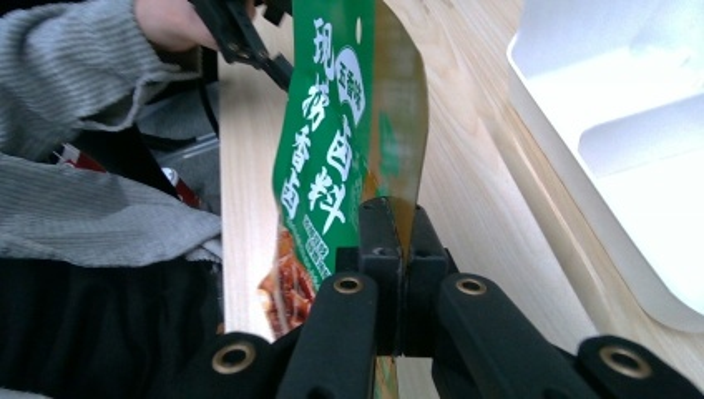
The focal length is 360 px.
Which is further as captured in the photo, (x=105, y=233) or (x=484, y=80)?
(x=105, y=233)

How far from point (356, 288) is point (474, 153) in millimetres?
254

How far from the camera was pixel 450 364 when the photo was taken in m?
0.07

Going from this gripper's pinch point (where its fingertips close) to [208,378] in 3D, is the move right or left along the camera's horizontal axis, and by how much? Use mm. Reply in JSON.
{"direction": "left", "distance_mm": 29}

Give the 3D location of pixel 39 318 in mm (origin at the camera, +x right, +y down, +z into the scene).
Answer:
(-263, 100, 302)

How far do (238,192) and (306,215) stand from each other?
0.18 m

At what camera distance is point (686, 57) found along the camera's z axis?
27.4 cm

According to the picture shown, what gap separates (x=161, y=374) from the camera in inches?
13.12

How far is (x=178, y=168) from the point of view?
1309 millimetres

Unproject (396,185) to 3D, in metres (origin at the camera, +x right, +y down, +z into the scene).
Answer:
(0.011, -0.004, 0.093)

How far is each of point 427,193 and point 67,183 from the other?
1.252 ft

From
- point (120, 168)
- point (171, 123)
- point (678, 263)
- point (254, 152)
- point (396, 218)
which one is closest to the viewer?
point (396, 218)

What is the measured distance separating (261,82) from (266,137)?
90 millimetres

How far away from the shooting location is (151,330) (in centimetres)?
34.4

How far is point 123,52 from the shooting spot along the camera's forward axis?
13.42 inches

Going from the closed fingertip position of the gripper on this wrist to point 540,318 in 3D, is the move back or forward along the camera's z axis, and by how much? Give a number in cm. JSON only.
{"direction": "forward", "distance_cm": 11.0}

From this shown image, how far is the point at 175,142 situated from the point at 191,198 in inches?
11.30

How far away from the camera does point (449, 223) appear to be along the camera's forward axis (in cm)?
27.1

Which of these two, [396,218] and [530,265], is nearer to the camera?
[396,218]

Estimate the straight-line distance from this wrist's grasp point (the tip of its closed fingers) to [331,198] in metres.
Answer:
0.06

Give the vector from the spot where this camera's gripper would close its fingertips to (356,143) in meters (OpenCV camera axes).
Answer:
(-0.007, -0.026, 0.013)

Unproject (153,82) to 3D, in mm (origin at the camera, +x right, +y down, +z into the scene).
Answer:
(-203, -120, 367)

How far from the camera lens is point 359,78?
104 mm

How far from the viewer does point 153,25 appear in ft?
1.06

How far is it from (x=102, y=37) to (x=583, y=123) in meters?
0.43

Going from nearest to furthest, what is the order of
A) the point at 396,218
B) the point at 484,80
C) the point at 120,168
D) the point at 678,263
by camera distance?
the point at 396,218, the point at 678,263, the point at 484,80, the point at 120,168

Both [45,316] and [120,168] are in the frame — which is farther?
[120,168]
